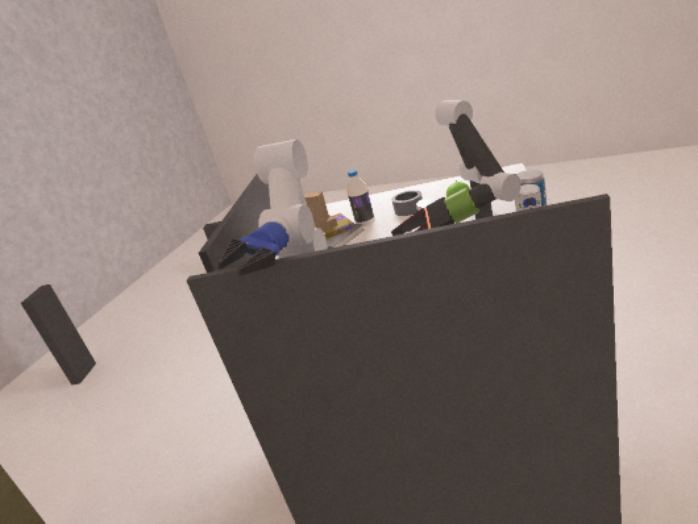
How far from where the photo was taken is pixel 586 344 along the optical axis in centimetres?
118.7

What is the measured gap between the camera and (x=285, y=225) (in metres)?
1.226

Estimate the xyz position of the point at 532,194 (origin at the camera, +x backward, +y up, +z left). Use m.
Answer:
(-1.331, 0.172, -0.465)

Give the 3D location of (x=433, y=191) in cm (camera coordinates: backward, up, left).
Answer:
(-185.2, 24.7, -29.6)

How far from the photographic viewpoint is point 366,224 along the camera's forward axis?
1730 mm

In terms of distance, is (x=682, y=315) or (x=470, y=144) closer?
(x=470, y=144)

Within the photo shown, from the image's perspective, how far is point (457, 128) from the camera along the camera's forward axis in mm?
1294

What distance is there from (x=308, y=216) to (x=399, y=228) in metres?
0.231

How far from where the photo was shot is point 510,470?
1385 millimetres

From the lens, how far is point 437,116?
133.8 cm

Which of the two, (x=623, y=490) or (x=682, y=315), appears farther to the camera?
(x=682, y=315)

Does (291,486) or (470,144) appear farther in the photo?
(291,486)

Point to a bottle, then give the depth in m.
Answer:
(360, 199), 1.692 m

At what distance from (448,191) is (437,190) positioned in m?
0.197

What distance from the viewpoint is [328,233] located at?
5.451ft

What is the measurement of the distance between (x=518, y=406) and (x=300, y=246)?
26.23 inches

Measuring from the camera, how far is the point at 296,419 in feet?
4.444

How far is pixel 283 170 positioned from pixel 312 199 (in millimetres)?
350
